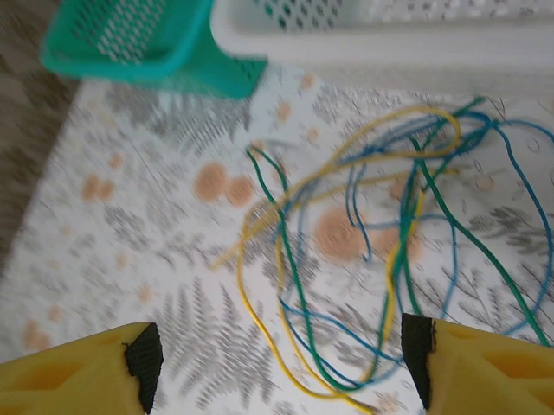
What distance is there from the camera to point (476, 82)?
19.5 centimetres

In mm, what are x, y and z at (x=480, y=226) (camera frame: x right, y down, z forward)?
(121, 12, 202)

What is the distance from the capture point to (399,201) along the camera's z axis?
231 mm

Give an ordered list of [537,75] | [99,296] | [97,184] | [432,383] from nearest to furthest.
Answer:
1. [432,383]
2. [537,75]
3. [99,296]
4. [97,184]

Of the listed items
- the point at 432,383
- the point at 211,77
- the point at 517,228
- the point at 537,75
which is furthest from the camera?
the point at 211,77

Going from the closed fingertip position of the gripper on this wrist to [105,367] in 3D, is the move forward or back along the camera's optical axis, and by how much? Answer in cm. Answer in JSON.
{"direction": "back", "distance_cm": 2.6}

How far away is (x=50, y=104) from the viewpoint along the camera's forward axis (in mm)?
582

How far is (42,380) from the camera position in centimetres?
6.8

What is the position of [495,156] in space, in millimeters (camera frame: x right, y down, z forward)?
(134, -31, 207)

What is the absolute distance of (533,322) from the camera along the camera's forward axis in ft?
0.575

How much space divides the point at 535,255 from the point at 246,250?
0.198 meters

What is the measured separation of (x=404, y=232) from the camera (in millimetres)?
221

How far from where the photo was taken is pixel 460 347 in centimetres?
7.1

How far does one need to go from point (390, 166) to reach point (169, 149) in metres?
0.247

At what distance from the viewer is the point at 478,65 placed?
0.128 meters

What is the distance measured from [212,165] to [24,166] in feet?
1.451

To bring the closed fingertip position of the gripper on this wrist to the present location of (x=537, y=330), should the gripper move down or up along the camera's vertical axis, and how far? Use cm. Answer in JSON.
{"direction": "down", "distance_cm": 2.9}

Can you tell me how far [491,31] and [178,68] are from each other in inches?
7.23

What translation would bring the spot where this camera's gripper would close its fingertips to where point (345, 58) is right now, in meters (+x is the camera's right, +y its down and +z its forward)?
(0.030, -0.106, 0.065)

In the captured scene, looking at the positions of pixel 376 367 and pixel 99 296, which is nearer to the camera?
pixel 376 367

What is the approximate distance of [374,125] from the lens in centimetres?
25.5

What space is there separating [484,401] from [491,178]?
0.592 ft

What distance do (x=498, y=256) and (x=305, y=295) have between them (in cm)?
12.6

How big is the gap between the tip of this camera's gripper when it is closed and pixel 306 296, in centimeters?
15.8

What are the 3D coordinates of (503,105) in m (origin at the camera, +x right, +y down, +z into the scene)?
(0.142, -0.065, 0.213)

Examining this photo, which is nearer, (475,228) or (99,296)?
(475,228)

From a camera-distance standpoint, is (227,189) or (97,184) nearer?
(227,189)
